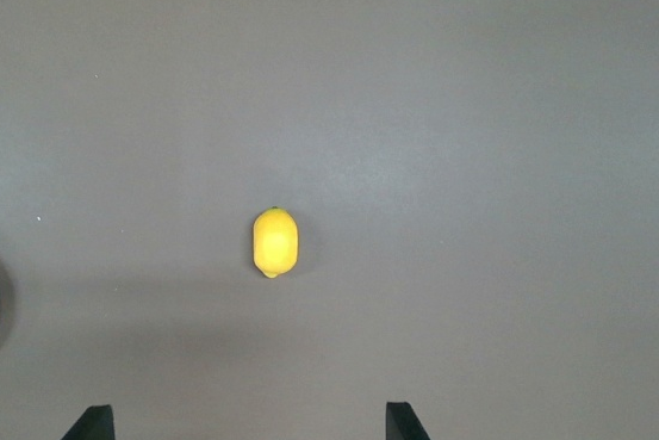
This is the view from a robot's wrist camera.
Prompt: Say how far the tool tip is from the lemon. In millimeters, please.
Response: 415 mm

